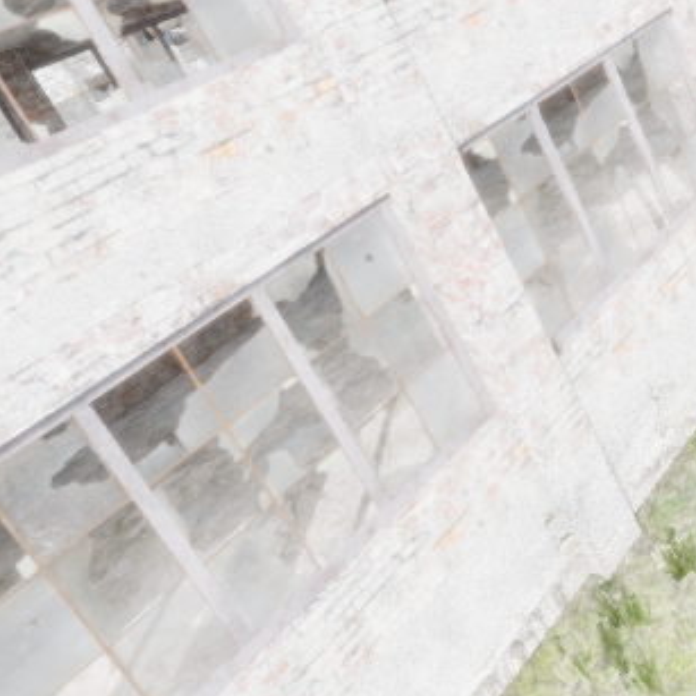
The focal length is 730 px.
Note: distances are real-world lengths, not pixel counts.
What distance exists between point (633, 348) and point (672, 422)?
1022 millimetres

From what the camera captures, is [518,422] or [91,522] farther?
[91,522]

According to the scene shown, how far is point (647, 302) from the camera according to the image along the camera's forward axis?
284 inches

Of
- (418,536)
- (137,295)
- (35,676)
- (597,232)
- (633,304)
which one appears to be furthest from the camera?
(597,232)

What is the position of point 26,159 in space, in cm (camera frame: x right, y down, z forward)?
(-187, -115, 456)

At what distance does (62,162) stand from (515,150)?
15621mm

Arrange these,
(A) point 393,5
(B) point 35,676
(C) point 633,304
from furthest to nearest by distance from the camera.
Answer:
(B) point 35,676 > (C) point 633,304 > (A) point 393,5

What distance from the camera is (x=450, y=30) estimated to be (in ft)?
19.0

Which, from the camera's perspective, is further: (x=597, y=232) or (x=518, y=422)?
(x=597, y=232)

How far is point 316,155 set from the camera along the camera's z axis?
5.30 meters

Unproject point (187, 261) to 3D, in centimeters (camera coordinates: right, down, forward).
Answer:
(-101, -59, 494)

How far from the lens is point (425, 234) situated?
565 centimetres

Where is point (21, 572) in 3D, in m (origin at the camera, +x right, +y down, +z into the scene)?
(-4.12, 2.79, 10.98)

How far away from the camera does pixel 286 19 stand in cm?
523

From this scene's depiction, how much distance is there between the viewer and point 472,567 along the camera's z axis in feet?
20.6

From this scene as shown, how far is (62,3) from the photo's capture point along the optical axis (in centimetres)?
1174

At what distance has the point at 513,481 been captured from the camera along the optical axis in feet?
21.1

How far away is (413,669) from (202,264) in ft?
11.5

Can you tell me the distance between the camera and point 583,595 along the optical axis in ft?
22.4

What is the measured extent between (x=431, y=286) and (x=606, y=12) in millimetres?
3541

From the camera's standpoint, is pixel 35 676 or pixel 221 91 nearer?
pixel 221 91

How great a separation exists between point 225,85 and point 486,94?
234 cm

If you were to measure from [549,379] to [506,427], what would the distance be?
558 mm
